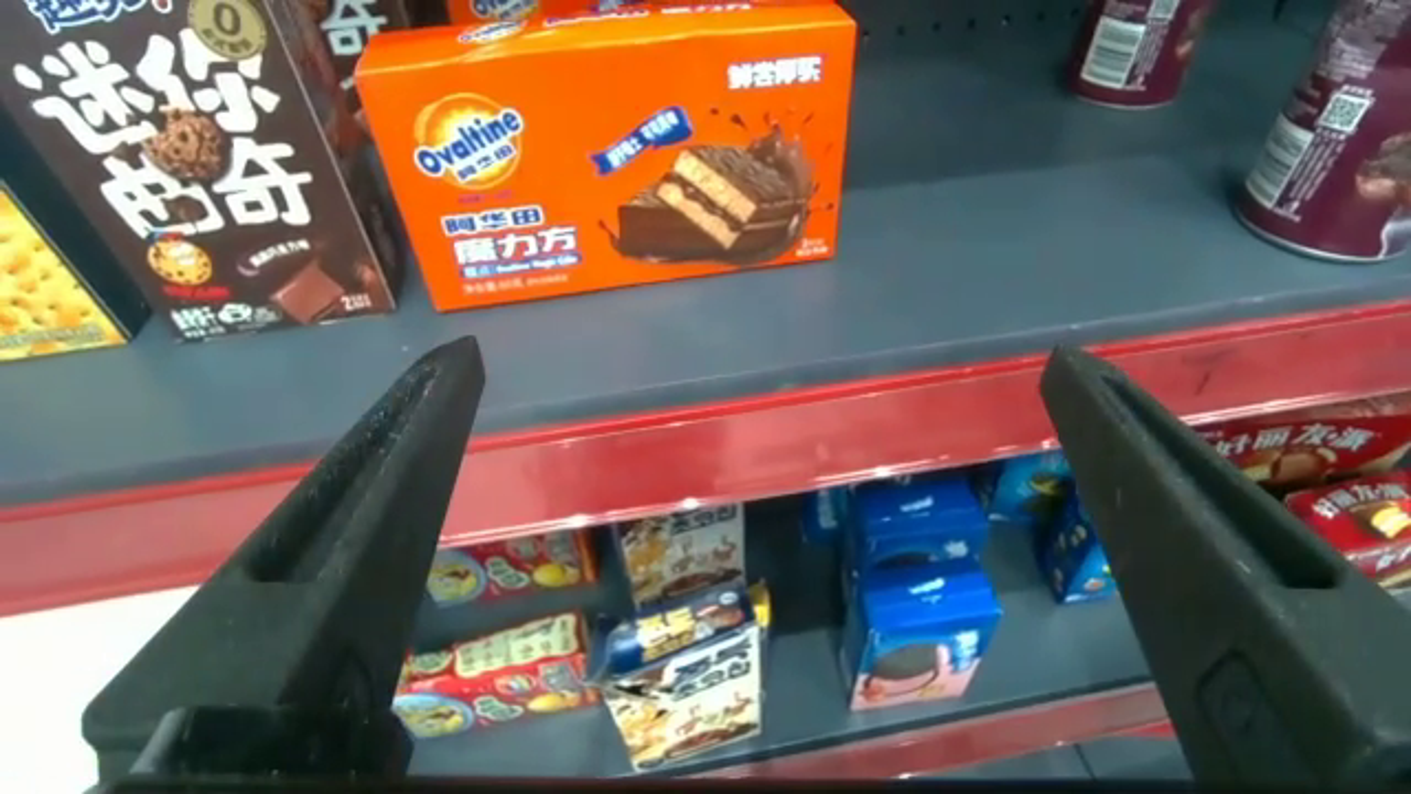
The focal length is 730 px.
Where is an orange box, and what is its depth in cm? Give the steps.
Pixel: (607, 144)
Edge pixels: (387, 168), (850, 104)
Size in the image = sqrt((850 - 387)^2 + (168 - 104)^2) = 467 px
Physical size ≈ 17.3 cm
Depth = focal length * physical size / size in the image = 730 * 17.3 / 467 = 27.0 cm
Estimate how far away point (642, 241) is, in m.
0.30
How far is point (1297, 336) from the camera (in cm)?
30.8
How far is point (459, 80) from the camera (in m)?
0.24
